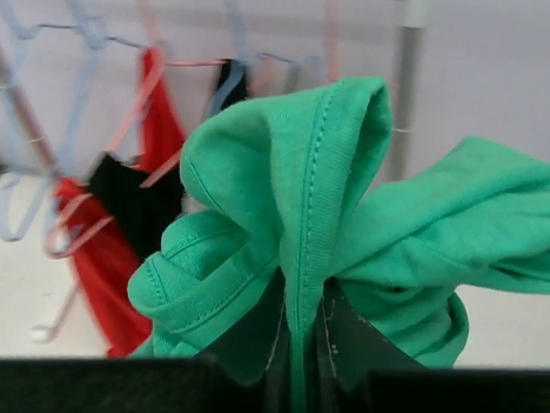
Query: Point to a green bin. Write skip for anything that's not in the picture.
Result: skip
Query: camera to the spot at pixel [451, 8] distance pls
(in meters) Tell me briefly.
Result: Roughly 0.585 m.
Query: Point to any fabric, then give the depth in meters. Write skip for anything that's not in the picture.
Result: [379, 228], 0.129 m
